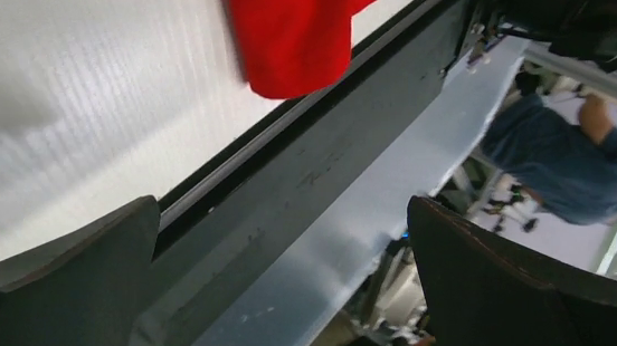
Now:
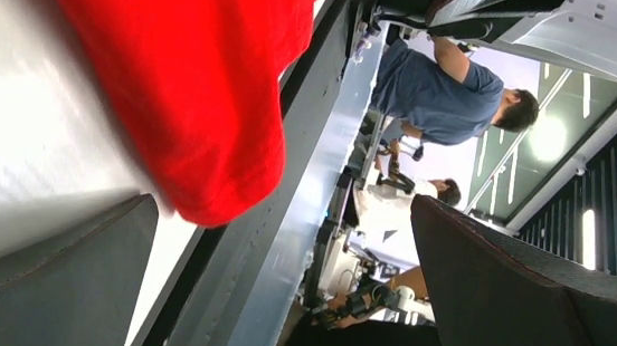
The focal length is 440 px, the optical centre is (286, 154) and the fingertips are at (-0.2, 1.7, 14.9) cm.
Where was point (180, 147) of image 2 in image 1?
out of view
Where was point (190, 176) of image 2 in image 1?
[261, 32]
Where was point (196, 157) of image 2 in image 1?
[269, 15]
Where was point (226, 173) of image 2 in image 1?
[294, 50]
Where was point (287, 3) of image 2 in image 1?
out of view
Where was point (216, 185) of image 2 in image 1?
[283, 54]
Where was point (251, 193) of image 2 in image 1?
[311, 76]
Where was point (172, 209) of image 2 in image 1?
[245, 78]
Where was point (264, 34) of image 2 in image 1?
out of view
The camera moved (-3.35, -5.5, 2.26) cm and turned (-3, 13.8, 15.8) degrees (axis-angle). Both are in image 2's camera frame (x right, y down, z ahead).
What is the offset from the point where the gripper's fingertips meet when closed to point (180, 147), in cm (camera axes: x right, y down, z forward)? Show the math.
Same point in image 1: out of view, so can't triangulate
Depth by eye ≈ 13.0 cm
Right of the camera = (x - centre x) · depth / focal length = (180 - 286) · 13.0 / 440 = -3.1 cm
Down from the camera = (y - centre y) · depth / focal length = (147 - 154) · 13.0 / 440 = -0.2 cm
From the fingertips = (right, down, depth) - fingertips = (-3.1, -0.2, 13.0) - (-0.2, 1.7, 14.9) = (-2.9, -1.9, -1.9) cm
Is that point where the fingertips would close? no
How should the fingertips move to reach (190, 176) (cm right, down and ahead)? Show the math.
Same point in image 1: (261, 32)
Lens distortion: small
Without the rotation = (261, 32) rotated by (3, -13.8, -15.8) degrees = (112, 27)
Shift in y = 27 - 176 = -149 px
Pixels from centre = 27 - 154 = -127 px
Depth = (focal length · move down - pixels from centre · move ahead) / shift = (440 · (-5.5) - (-127) · 2.26) / (-149) = (-2420 - (-287.02)) / (-149) = -2132.98 / (-149) = 14.3 cm
Right of the camera = (x - centre x) · depth / focal length = (190 - 286) · 14.3 / 440 = -3.1 cm
Down from the camera = (y - centre y) · depth / focal length = (176 - 154) · 14.3 / 440 = 0.7 cm
From the fingertips = (right, down, depth) - fingertips = (-3.1, 0.7, 14.3) - (-0.2, 1.7, 14.9) = (-2.9, -1.0, -0.6) cm
Is that point where the fingertips would close? maybe
